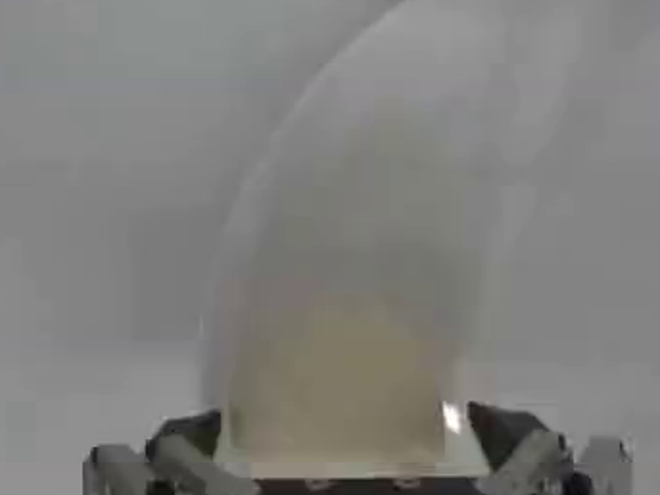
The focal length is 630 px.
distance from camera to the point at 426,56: 21.8 cm.
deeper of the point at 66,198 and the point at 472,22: The point at 66,198.
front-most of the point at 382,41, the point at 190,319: The point at 382,41.
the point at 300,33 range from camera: 24.1 cm.
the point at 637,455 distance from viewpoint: 23.8 cm.
